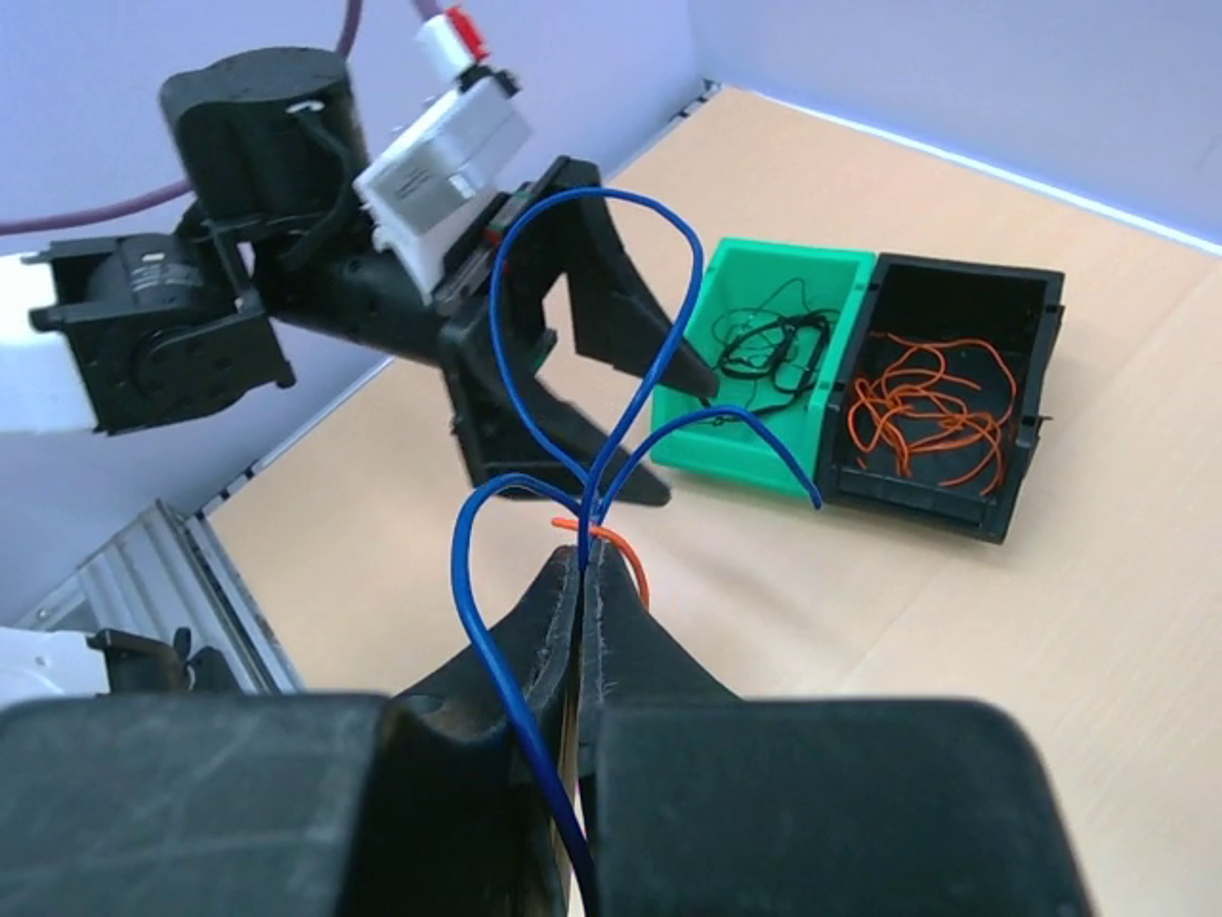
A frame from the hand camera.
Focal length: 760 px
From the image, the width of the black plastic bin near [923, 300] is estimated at 4.6 inches.
